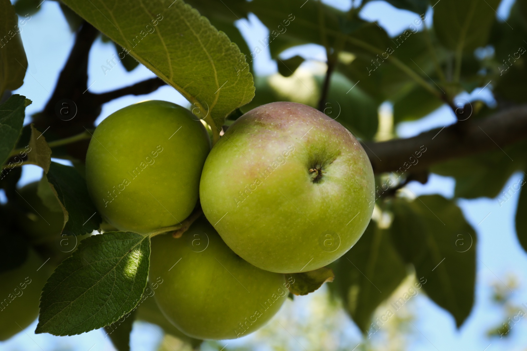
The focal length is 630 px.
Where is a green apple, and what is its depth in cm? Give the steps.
Location: (288, 187)
Opposite edges: (212, 149), (366, 227)
Span in the image = sqrt((366 - 212)**2 + (227 - 149)**2) = 173 px
Physical span ~ 6.7 cm
Distance = focal length * physical span / span in the image = 630 * 6.7 / 173 = 24.4 cm
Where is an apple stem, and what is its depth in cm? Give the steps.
Location: (180, 226)
Opposite edges: (151, 237), (202, 213)
Span in the image = sqrt((202 - 151)**2 + (237 - 213)**2) = 56 px
Physical span ~ 2.5 cm
Distance = focal length * physical span / span in the image = 630 * 2.5 / 56 = 28.1 cm
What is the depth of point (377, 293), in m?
0.49
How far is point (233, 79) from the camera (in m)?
0.25
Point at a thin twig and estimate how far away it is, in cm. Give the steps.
Location: (130, 90)
Opposite edges: (94, 100), (164, 81)
Span in the image = sqrt((164 - 94)**2 + (100 - 81)**2) = 73 px
Physical span ~ 3.8 cm
Distance = focal length * physical span / span in the image = 630 * 3.8 / 73 = 32.8 cm
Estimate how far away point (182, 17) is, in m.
0.23
